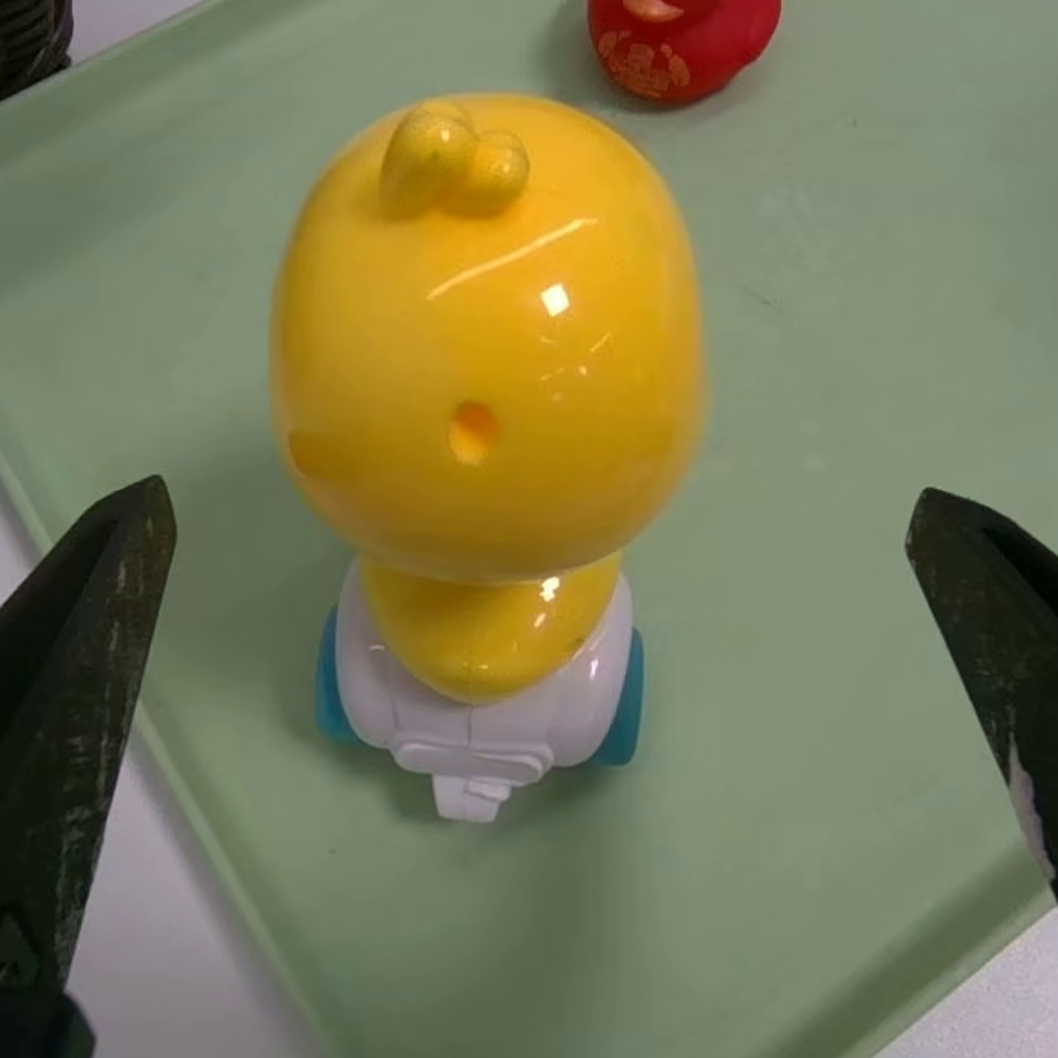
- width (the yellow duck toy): 4.2 centimetres.
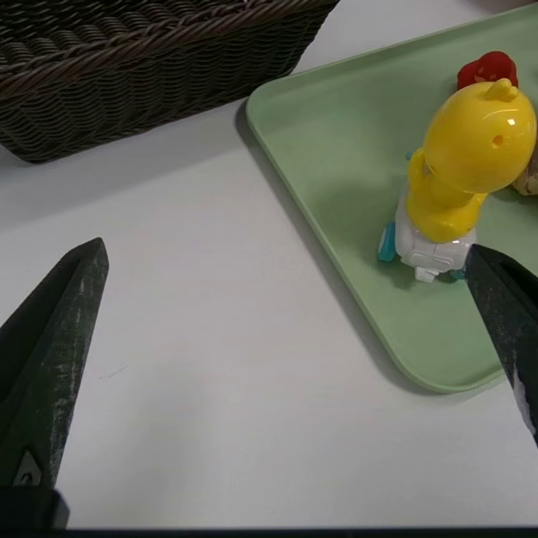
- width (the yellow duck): 4.7 centimetres.
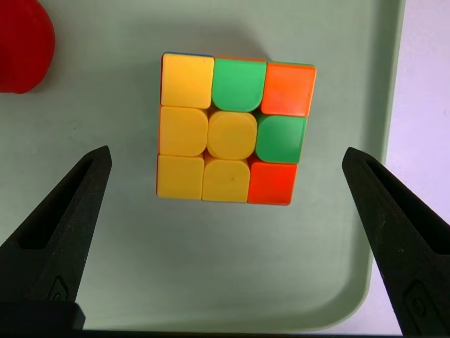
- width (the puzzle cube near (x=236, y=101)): 5.5 centimetres.
